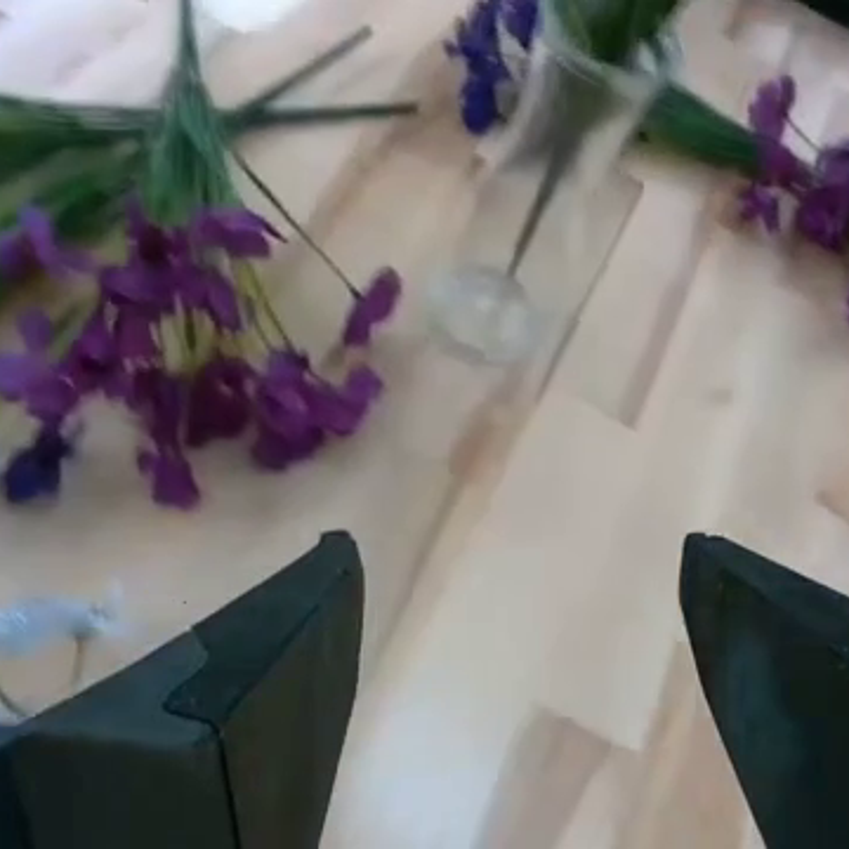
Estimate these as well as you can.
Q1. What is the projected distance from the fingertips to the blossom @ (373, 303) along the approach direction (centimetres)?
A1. 21.2 centimetres

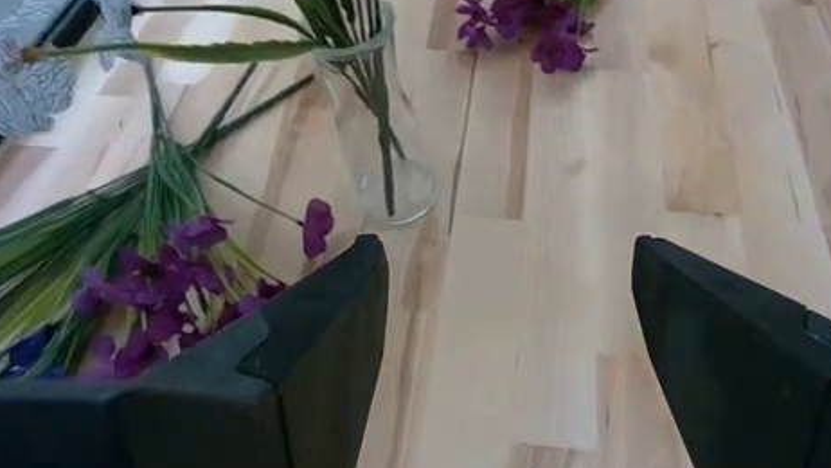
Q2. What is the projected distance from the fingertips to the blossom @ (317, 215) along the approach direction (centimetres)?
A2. 22.1 centimetres

